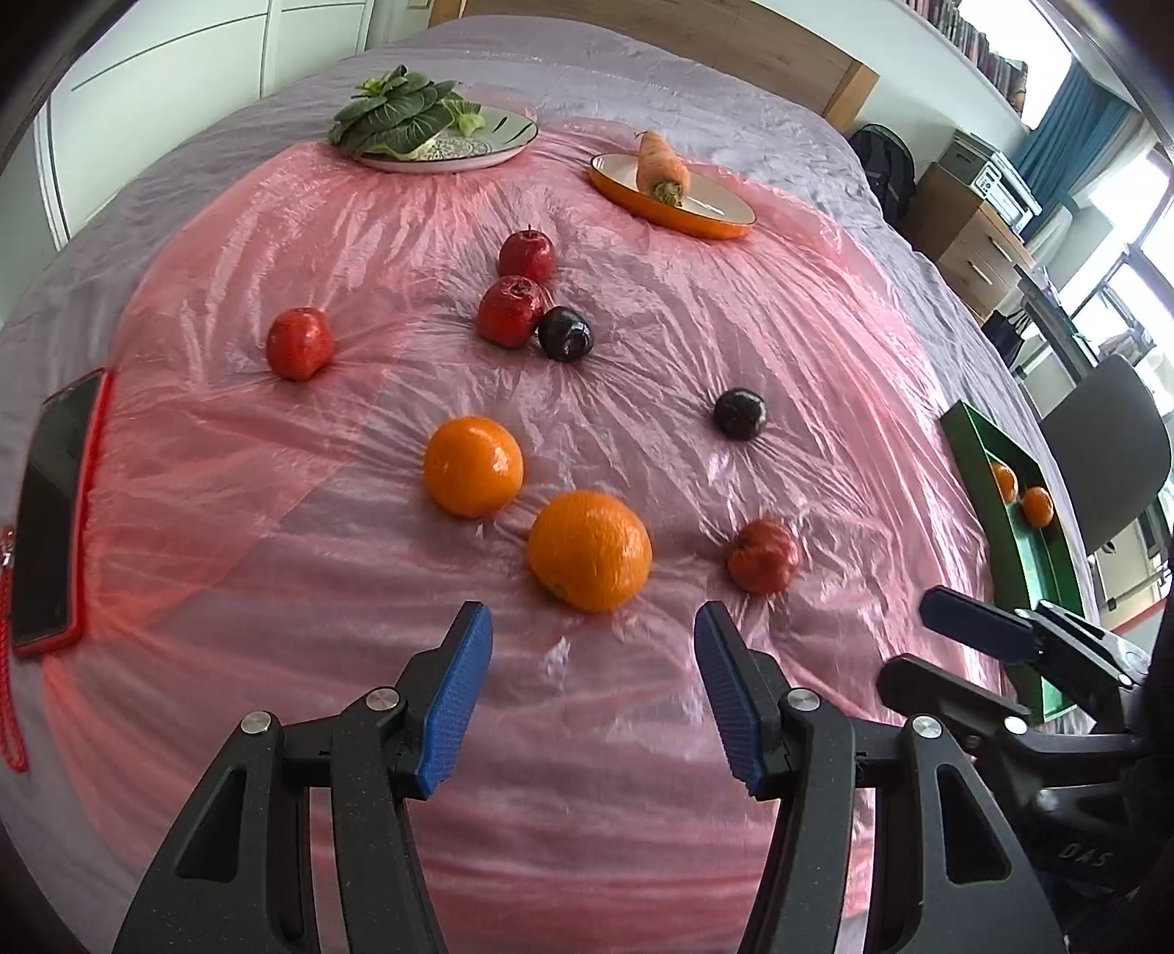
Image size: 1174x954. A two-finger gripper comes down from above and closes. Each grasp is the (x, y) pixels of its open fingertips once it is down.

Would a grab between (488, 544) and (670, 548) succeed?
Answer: Yes

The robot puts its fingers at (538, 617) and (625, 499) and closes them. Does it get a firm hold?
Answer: Yes

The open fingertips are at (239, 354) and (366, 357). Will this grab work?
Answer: Yes

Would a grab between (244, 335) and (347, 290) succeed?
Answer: No

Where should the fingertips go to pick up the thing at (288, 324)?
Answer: [[249, 373], [354, 329]]

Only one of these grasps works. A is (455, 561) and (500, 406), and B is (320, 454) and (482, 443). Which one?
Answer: A

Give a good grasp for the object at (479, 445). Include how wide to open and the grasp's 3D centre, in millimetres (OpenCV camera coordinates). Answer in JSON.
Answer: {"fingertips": [[386, 476], [555, 467]], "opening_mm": 65, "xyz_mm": [-44, -8, 165]}

